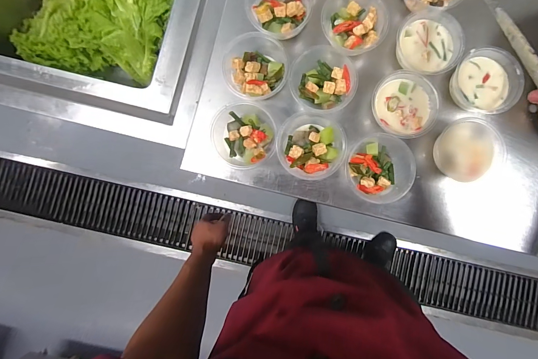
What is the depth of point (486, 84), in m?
0.45
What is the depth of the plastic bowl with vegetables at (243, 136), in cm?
48.0
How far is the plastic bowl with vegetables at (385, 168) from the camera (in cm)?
47.2
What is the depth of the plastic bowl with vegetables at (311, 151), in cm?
47.6
